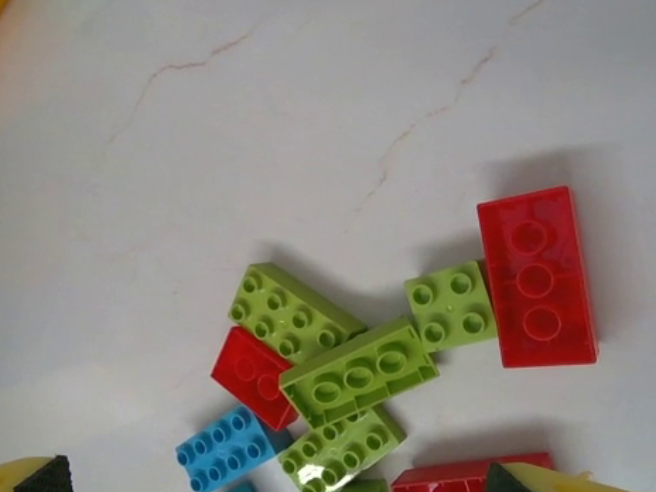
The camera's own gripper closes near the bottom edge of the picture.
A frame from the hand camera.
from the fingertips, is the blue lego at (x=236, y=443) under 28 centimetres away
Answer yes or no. Yes
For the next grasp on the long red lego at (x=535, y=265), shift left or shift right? Hmm, right.
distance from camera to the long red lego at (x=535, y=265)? 20.3 centimetres, roughly.
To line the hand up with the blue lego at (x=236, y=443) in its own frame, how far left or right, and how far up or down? You'd move 2.0 centimetres to the left and 13.3 centimetres down.
